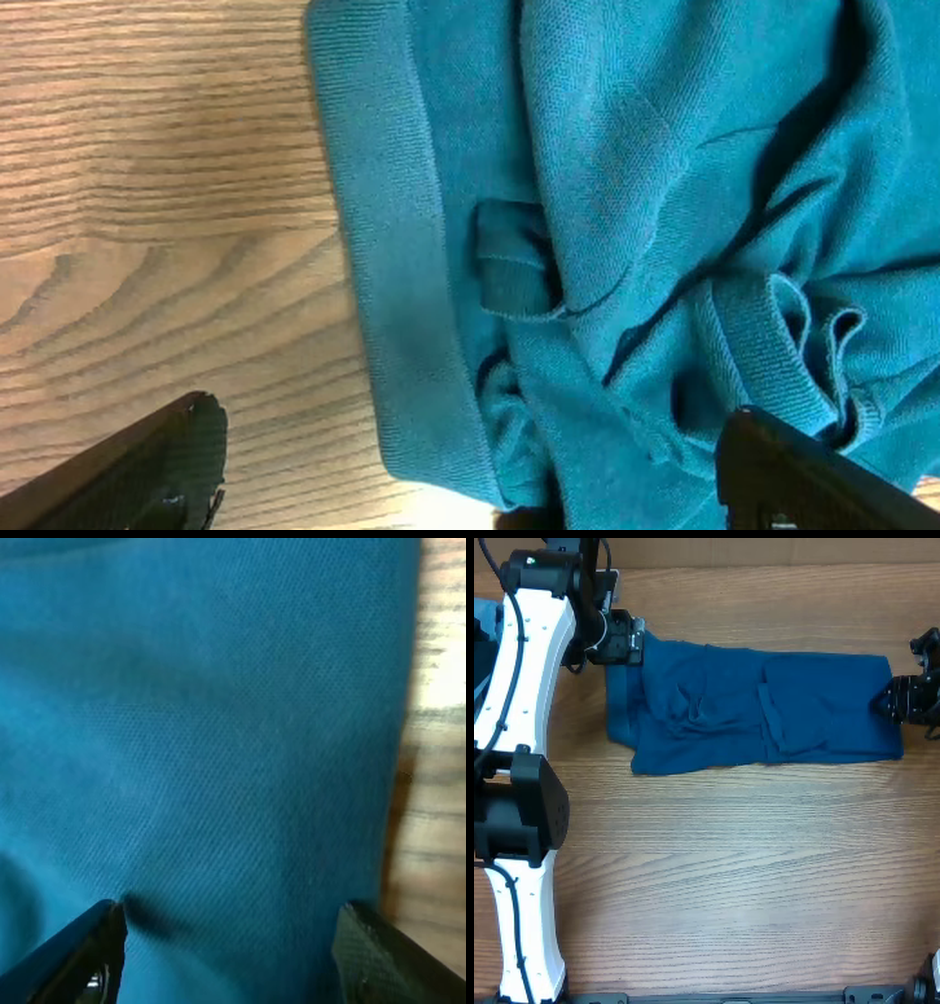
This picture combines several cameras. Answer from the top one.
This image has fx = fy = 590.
What's the forward offset of the ribbed hem at 422,253 from the fingertips along the tool axis, in centimetres? Digits only. 10.7
does the tool need to go right to center on the ribbed hem at 422,253
Return a boolean. false
